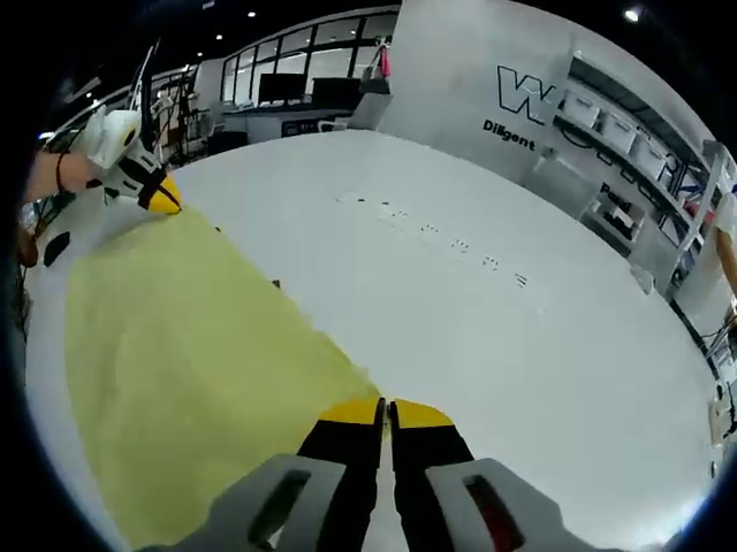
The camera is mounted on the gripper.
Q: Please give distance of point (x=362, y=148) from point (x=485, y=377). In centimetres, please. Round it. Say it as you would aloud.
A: sixty centimetres
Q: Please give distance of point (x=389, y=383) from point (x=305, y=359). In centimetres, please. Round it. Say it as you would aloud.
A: five centimetres
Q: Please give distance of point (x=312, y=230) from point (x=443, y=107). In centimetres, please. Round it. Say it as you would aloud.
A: two hundred forty-six centimetres
